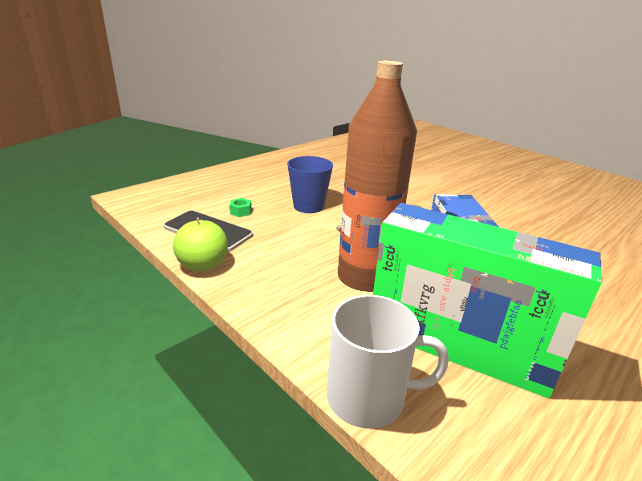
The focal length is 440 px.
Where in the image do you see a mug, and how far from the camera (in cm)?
[372,373], 41.0 cm

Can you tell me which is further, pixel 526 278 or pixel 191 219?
pixel 191 219

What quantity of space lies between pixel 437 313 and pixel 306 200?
40.2 centimetres

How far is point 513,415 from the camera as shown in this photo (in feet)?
1.547

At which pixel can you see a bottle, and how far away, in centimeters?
(375, 174), 55.7 centimeters

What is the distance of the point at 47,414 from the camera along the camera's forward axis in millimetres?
1405

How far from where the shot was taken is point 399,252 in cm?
50.2

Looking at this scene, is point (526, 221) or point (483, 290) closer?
point (483, 290)

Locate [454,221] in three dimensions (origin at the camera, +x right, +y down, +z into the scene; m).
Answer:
(0.153, -0.022, 0.504)

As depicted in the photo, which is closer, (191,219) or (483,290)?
(483,290)

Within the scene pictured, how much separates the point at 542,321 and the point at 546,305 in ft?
0.064

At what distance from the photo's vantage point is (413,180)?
103.0cm

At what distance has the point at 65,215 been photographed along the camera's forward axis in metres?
2.543

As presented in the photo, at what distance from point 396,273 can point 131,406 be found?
1.272 metres

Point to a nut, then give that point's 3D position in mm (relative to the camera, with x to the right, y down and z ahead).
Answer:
[240,207], at (-151, -62, 825)

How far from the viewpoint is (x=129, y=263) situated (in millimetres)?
2152

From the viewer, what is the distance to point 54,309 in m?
1.834

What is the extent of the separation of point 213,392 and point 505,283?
1.281m

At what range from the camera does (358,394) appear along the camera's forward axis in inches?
16.86

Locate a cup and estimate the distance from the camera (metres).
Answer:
[309,183], 0.818 metres

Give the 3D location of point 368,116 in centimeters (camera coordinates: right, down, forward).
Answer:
(5.8, -15.2, 53.8)
